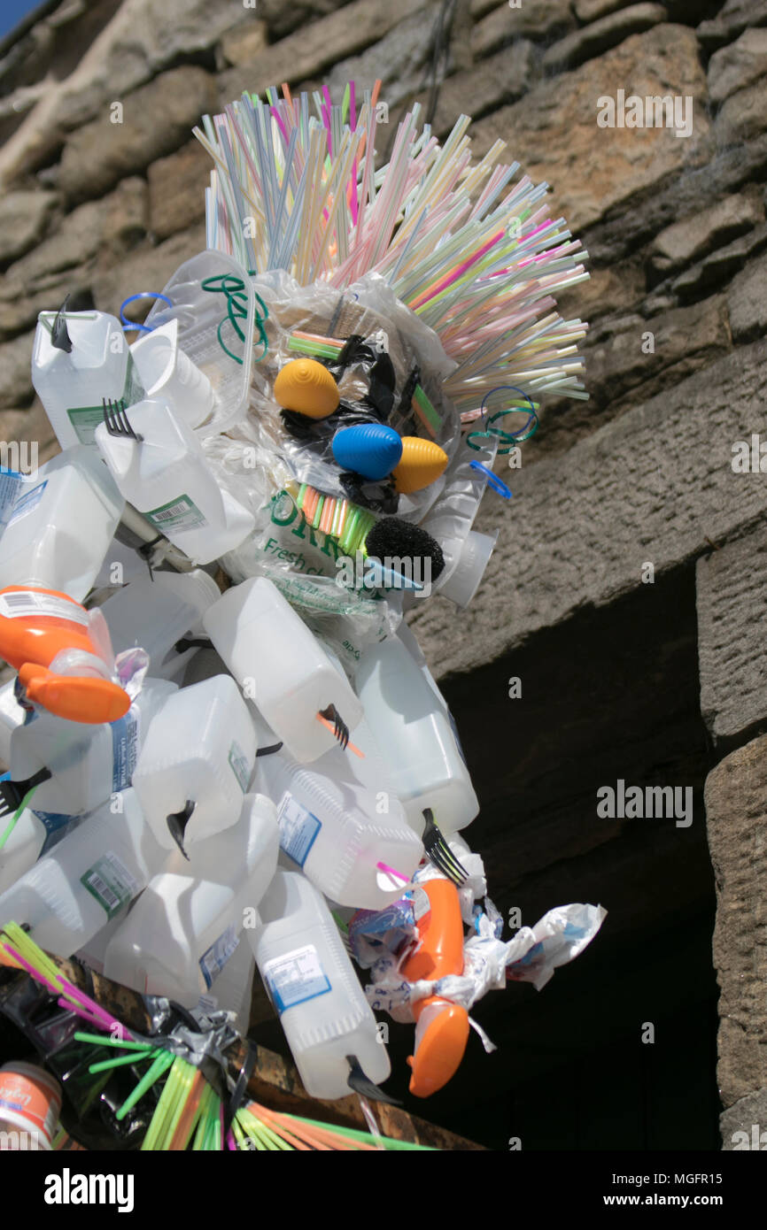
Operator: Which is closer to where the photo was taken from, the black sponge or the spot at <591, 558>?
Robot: The nearer one is the black sponge.
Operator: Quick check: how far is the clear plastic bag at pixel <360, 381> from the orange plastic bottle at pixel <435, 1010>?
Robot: Estimated: 0.65 m.
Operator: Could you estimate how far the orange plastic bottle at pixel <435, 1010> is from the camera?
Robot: It's 1.84 m away.
